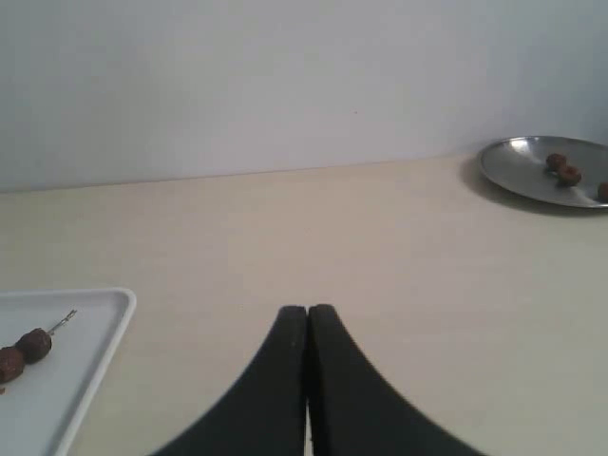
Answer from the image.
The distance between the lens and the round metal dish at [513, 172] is 624 mm.
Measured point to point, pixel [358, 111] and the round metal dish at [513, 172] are 220 mm apart.
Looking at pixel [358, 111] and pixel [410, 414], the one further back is pixel [358, 111].
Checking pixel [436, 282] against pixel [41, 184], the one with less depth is pixel [436, 282].
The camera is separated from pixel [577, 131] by 677 mm.
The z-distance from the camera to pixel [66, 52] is 596 mm.
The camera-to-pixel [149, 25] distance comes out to 580 mm.
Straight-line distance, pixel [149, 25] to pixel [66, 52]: 114 mm.
